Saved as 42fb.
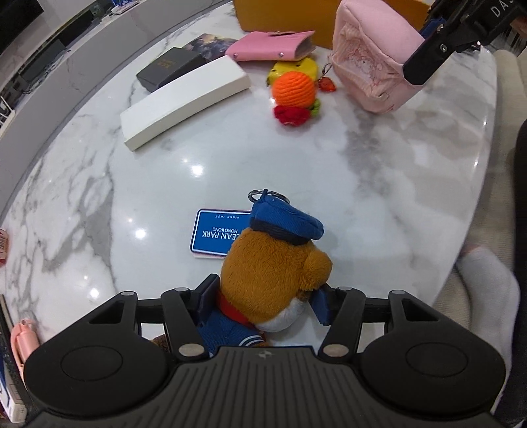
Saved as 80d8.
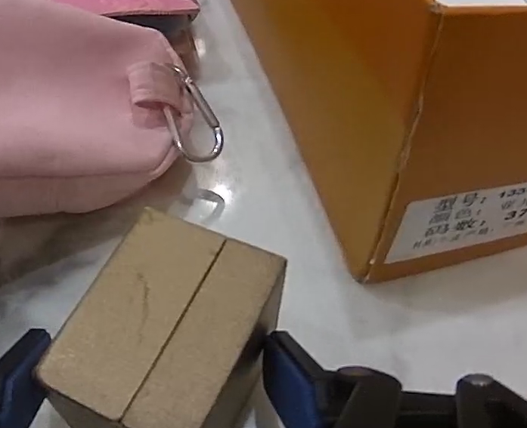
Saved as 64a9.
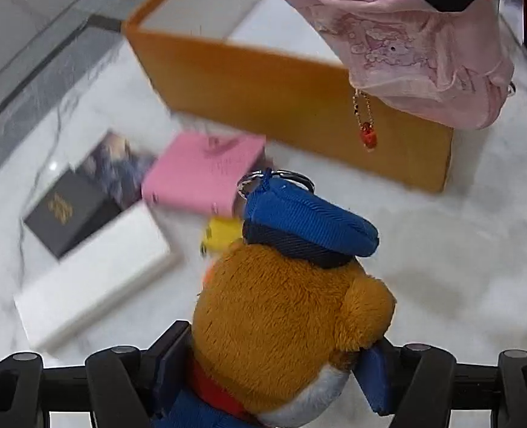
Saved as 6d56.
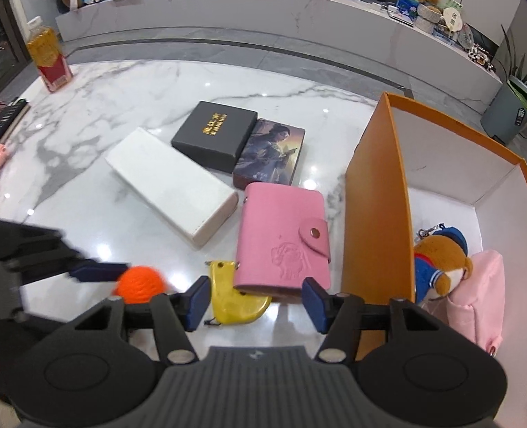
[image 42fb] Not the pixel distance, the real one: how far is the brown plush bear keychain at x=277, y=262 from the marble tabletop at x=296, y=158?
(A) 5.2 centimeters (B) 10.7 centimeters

B

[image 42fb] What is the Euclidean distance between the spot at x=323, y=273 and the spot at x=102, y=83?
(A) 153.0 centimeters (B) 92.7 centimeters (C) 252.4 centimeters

A

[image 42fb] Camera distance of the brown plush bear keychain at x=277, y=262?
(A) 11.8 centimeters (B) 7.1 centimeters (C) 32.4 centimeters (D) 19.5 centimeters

A

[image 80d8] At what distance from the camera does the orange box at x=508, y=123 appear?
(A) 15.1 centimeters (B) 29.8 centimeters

A

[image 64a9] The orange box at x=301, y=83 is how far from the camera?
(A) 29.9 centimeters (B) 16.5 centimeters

A

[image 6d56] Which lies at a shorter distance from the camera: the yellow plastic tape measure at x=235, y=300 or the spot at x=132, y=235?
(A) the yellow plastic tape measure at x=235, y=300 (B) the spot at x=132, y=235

A

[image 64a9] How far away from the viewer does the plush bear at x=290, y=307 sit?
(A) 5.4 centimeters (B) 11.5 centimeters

B

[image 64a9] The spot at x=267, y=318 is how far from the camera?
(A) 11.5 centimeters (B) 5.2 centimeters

A

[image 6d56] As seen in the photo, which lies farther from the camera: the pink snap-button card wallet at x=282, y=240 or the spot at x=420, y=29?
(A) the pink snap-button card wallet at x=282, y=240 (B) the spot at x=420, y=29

B

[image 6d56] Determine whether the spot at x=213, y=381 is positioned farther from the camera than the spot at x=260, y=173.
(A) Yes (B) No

B

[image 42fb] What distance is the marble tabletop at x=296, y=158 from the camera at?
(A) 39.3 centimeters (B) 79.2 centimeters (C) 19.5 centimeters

C

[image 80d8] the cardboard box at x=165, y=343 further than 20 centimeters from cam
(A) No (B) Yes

A

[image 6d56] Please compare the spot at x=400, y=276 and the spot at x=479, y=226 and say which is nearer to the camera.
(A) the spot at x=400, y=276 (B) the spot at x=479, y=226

A

